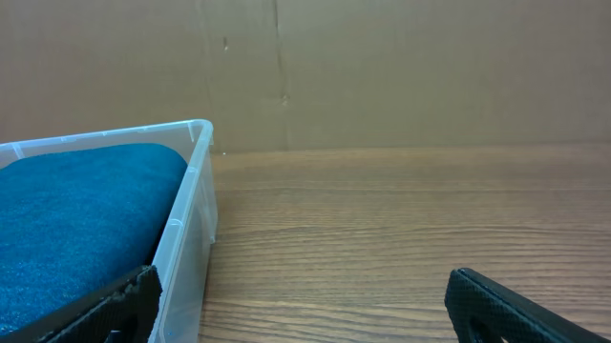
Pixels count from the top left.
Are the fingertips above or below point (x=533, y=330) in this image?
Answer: above
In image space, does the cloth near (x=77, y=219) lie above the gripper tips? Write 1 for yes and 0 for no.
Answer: 1
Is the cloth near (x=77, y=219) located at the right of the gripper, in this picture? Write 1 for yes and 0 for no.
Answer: 0
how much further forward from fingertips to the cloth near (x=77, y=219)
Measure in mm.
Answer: 106mm
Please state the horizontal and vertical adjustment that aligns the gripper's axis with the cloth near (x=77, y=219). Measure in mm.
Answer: left by 156mm; down by 48mm
